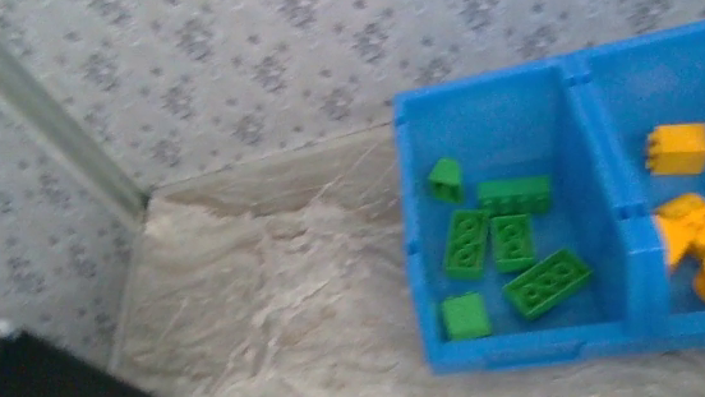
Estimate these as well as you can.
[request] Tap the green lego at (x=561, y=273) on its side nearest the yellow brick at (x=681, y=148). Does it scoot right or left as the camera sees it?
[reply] left
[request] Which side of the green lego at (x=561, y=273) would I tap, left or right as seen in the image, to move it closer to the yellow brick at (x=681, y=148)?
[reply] left
